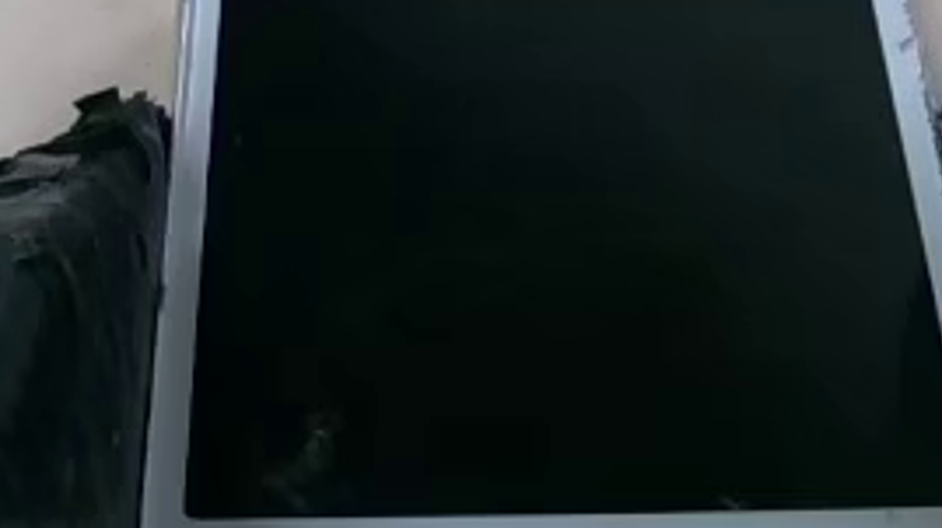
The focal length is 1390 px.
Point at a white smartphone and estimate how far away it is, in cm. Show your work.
Position in the image: (555, 33)
Opposite edges: (176, 134), (933, 134)
Span in the image = 933 − 176 = 757 px
Real span ≈ 5.5 cm
Distance from the camera = focal length × real span / span in the image = 1390 × 5.5 / 757 = 10.1 cm
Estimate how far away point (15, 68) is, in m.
0.109
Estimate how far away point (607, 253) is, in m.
0.095
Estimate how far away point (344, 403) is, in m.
0.089
